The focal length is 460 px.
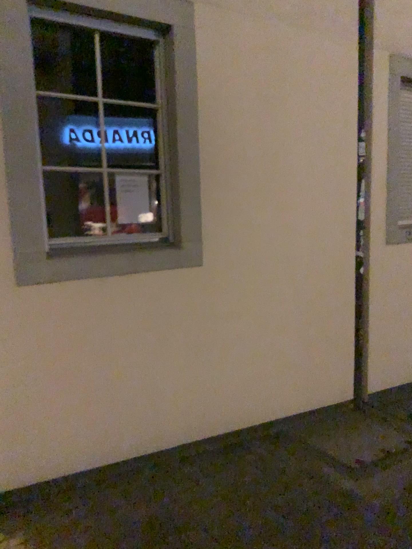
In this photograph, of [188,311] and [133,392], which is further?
[188,311]

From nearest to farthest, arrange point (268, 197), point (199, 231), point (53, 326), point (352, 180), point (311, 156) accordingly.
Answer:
1. point (53, 326)
2. point (199, 231)
3. point (268, 197)
4. point (311, 156)
5. point (352, 180)

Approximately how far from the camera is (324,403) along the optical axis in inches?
145

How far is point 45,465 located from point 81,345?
652 millimetres

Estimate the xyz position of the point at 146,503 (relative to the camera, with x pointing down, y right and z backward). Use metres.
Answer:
(1.21, -0.30, -2.36)

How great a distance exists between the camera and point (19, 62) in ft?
7.21

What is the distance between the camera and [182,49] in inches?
104

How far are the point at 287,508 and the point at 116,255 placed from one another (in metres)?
1.62

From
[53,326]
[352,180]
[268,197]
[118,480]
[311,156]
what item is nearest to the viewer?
[53,326]

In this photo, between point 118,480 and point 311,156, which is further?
point 311,156

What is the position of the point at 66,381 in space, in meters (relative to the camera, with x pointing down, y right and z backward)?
(0.60, -0.74, -2.44)

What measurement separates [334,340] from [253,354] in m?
0.87

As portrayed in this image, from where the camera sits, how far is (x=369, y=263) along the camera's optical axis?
3.82 m

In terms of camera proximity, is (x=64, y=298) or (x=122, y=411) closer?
(x=64, y=298)

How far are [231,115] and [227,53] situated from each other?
1.22 ft

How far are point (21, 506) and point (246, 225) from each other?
6.71 feet

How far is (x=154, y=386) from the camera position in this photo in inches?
109

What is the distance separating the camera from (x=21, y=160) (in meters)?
2.22

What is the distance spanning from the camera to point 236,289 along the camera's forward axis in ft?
10.0

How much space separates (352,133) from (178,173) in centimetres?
165

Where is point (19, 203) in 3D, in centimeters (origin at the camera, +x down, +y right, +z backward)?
(-32, -90, -224)

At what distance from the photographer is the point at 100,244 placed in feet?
8.42

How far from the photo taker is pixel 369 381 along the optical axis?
3988mm
